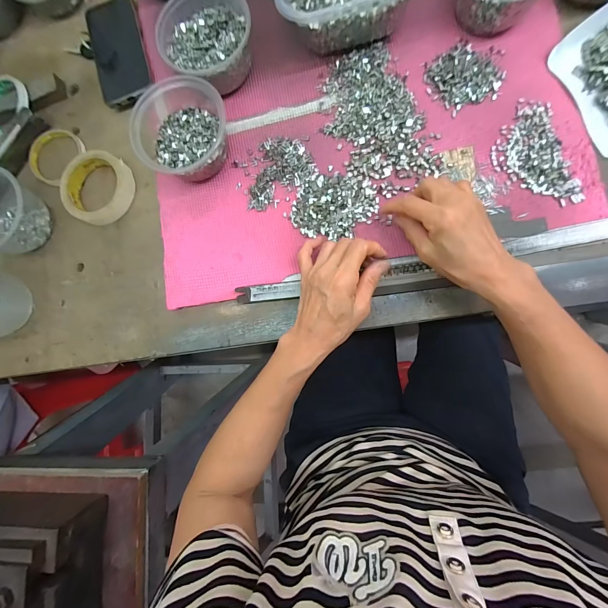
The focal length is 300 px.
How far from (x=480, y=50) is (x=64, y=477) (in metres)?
0.80

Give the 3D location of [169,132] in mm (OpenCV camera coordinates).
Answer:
(-171, -218, 377)

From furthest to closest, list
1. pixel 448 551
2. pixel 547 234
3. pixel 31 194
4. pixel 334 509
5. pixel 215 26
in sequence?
pixel 31 194, pixel 215 26, pixel 547 234, pixel 334 509, pixel 448 551

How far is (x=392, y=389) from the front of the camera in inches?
21.41

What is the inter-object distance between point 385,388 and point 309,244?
12.71 inches

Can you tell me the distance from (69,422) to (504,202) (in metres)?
0.84

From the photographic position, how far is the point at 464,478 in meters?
0.37

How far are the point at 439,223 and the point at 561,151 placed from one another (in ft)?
0.67

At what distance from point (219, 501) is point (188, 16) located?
0.57 meters

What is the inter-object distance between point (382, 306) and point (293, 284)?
111mm

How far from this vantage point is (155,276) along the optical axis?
40.1 cm

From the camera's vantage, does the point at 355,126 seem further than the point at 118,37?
No

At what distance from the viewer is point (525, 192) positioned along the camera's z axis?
0.34 m

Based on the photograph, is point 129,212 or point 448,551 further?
point 129,212

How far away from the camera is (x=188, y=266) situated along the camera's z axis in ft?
1.26

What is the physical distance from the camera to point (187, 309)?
1.285 feet

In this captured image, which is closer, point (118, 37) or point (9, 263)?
point (9, 263)

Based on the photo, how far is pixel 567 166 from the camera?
1.084 feet

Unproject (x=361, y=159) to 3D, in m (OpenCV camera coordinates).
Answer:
(0.071, -0.178, 0.366)

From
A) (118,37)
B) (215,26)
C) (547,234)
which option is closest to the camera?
(547,234)

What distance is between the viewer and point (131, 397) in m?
0.80

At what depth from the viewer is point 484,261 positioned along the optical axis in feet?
0.89

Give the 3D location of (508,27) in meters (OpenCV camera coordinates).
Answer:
(0.246, -0.333, 0.357)
